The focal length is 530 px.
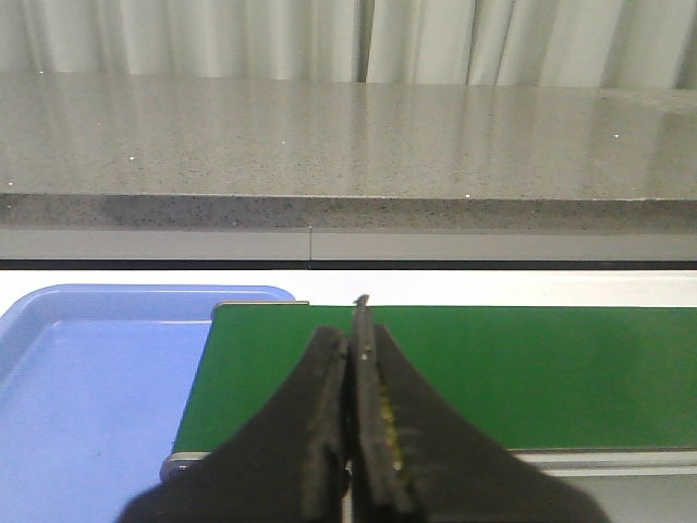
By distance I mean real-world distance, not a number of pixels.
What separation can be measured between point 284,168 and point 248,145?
0.349 ft

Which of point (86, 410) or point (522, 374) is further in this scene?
point (86, 410)

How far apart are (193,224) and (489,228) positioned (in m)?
0.33

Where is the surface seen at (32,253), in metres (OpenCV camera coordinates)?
(-0.359, 0.018, 0.609)

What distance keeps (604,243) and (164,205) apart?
505mm

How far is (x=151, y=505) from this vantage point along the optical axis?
2.30 inches

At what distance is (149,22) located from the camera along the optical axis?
107.7 cm

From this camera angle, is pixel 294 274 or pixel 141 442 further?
pixel 294 274

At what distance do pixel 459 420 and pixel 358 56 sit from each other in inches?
43.72

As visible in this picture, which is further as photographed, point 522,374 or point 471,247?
point 471,247

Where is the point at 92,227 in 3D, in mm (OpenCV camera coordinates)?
(-283, -11, 590)

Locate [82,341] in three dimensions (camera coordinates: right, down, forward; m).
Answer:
(-0.247, 0.096, 0.498)

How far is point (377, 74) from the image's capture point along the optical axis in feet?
3.69

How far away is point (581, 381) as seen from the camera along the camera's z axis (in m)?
0.37

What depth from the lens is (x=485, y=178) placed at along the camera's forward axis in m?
0.64

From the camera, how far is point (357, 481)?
82mm

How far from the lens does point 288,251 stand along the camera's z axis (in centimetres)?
62.4

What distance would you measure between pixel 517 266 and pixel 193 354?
15.14 inches

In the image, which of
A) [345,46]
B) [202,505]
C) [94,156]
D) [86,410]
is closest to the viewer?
[202,505]

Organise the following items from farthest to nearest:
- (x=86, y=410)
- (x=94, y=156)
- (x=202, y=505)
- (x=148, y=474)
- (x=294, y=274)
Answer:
(x=94, y=156) > (x=294, y=274) > (x=86, y=410) > (x=148, y=474) > (x=202, y=505)

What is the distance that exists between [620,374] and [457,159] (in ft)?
1.25

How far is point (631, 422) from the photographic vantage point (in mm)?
340

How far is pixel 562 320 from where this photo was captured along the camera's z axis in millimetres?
433
